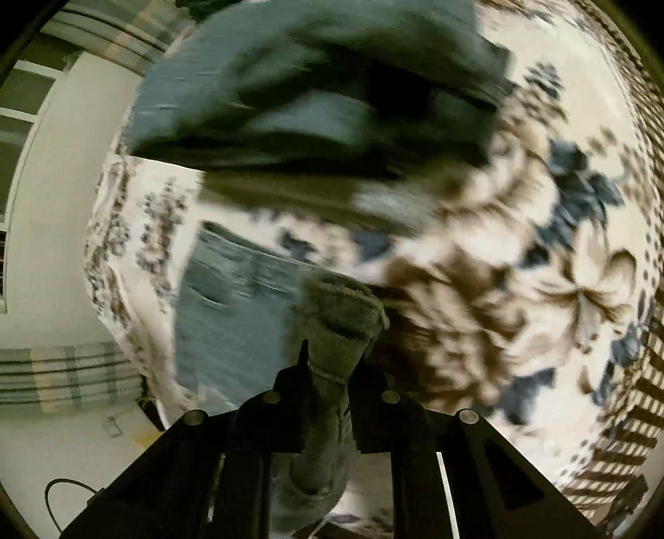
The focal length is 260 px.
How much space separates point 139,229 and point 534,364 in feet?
1.782

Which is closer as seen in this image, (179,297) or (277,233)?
(277,233)

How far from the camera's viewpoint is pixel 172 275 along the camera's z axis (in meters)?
0.287

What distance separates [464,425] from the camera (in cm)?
6.2

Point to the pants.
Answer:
[338, 319]

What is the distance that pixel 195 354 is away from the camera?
0.268 metres

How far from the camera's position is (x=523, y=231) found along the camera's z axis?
5.09 inches

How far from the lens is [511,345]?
0.131m

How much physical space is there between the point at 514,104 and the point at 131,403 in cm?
201.5

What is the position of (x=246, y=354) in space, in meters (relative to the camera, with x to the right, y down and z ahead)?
(-0.082, 0.072, 0.231)

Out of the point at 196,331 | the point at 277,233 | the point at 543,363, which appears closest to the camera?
the point at 543,363

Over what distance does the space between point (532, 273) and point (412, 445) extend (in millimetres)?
137

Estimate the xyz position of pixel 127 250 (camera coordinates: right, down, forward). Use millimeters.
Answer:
(-389, -58, 373)

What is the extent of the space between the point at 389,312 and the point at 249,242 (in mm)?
135

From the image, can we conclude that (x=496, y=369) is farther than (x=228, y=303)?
No

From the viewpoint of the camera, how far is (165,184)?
0.316 meters

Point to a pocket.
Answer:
[210,296]

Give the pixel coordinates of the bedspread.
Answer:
(560, 290)

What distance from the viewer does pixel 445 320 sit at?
0.152 meters

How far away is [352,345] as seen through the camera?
10.8 cm

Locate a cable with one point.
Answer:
(47,492)
